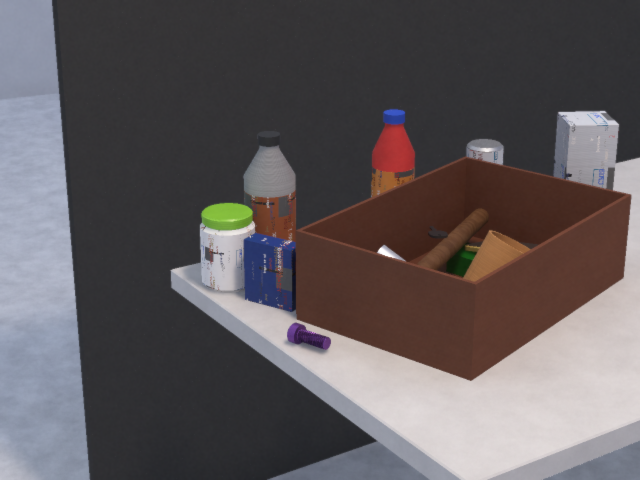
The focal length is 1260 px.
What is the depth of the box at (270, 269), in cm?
163.8
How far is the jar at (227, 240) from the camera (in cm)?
167.1
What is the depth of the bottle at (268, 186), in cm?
168.0
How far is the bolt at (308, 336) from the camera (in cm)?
157.5
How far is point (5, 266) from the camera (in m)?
3.349
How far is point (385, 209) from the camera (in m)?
1.672
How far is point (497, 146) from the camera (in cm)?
180.9
